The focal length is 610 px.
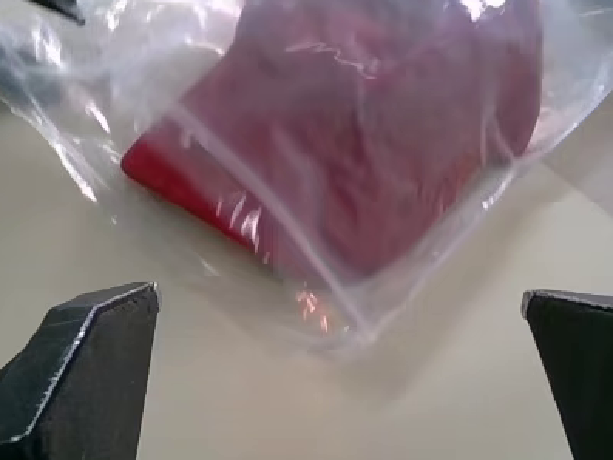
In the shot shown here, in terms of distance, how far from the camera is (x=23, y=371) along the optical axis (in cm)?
6.4

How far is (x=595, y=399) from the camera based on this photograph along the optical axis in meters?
0.079

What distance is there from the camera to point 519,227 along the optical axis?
271 millimetres

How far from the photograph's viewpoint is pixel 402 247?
0.226 meters

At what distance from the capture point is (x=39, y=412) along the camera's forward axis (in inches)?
2.30

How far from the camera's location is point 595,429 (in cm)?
7.9

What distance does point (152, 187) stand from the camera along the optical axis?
0.794 feet

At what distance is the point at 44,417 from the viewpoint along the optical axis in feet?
0.191

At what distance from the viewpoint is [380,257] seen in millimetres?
221
